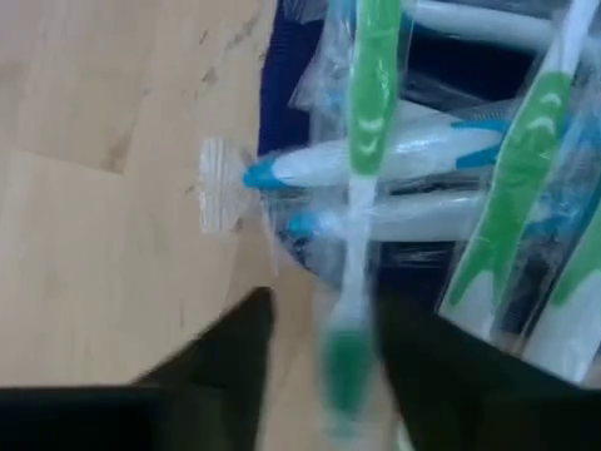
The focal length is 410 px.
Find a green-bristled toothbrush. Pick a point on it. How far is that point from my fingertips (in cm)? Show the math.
Where the fingertips would meet: pixel (320, 300), depth ≈ 11.0 cm
Green-bristled toothbrush: pixel (472, 300), depth ≈ 10.5 cm
Forward = object depth - fingertip depth = 10.5 - 11.0 = -0.5 cm
Right of the fingertips ≈ 3.9 cm
Down from the fingertips ≈ -0.1 cm
Straight-line distance = √(forward² + right² + down²) = √((-0.5)² + 3.9² + (-0.1)²) = 3.9 cm
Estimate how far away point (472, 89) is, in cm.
11.5
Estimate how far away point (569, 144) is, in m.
0.098
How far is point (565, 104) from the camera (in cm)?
9.5
